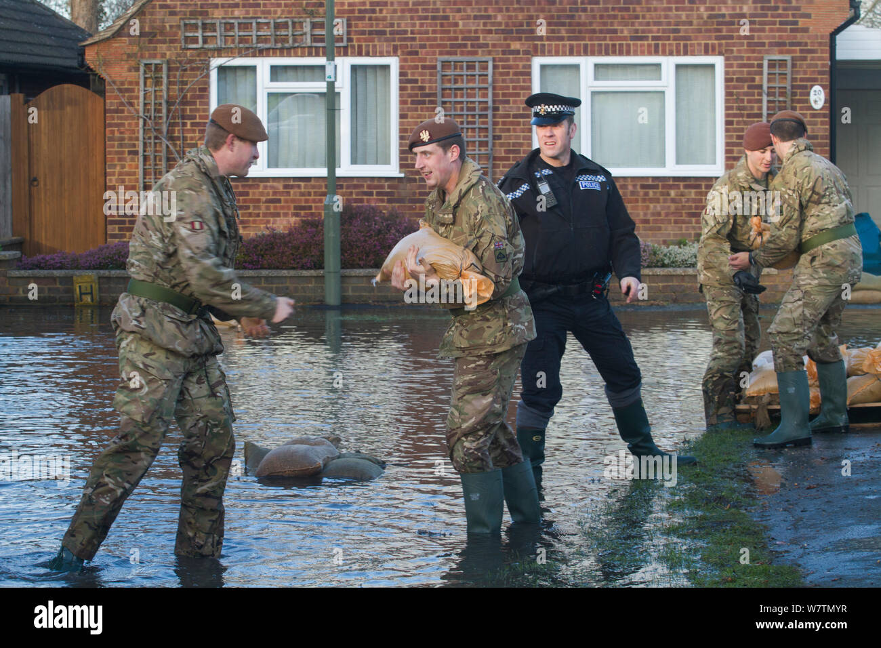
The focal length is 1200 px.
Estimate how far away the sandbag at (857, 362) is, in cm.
912.5
